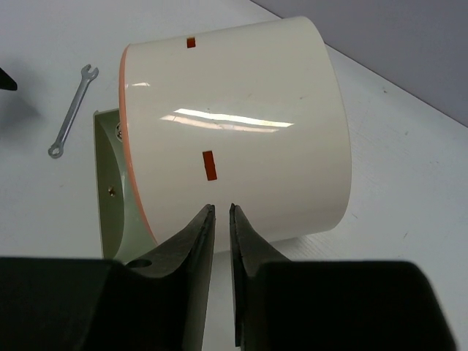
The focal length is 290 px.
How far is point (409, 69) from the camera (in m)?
0.44
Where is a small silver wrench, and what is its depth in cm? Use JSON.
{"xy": [55, 151], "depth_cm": 49.9}
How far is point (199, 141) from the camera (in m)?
0.21
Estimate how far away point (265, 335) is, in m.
0.04
